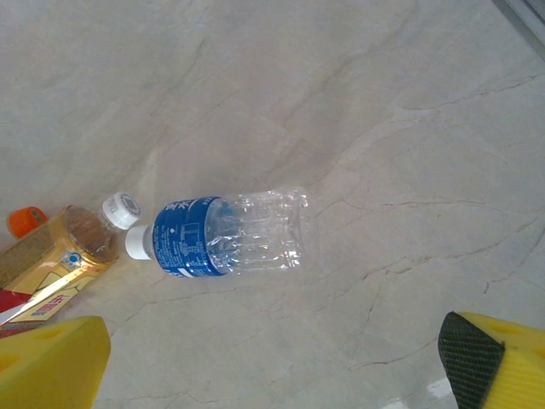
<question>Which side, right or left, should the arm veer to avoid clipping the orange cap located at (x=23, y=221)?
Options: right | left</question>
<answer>right</answer>
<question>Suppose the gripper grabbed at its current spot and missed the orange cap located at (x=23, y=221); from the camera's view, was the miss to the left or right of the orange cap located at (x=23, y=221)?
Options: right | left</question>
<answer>right</answer>
